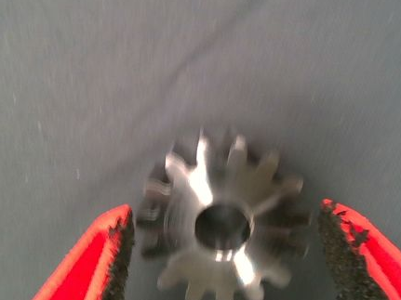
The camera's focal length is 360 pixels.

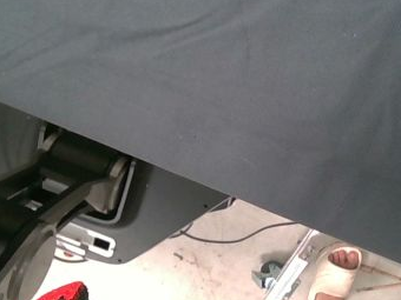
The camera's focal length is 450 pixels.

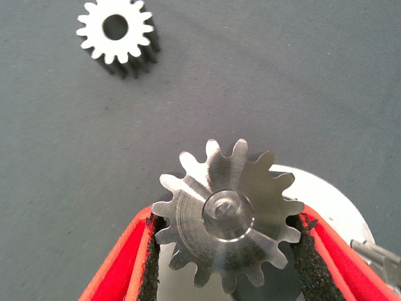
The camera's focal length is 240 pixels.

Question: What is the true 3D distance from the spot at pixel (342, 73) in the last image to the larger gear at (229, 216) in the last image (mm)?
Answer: 132 millimeters

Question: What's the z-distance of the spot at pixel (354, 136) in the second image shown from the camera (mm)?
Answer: 265 millimeters

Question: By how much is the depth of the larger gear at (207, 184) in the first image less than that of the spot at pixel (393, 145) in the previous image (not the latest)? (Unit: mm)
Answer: 155 millimeters

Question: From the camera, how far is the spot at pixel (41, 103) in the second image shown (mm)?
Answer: 295 millimeters

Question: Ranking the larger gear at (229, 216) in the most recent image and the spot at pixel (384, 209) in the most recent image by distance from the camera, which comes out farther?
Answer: The spot at pixel (384, 209) in the most recent image

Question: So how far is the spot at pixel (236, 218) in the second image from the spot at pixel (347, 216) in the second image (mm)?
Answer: 1174 millimeters

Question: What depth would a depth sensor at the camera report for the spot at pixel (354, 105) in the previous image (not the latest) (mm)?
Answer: 257 millimeters

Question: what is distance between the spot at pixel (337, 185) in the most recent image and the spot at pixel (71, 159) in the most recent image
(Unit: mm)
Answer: 170 millimeters

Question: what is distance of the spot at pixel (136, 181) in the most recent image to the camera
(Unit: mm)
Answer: 153 millimeters

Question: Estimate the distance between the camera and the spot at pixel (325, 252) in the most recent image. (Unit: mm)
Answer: 70 millimeters

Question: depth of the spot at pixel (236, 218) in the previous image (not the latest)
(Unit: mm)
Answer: 1448 millimeters

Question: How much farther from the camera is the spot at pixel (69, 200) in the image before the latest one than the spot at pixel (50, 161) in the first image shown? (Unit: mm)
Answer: 635 millimeters

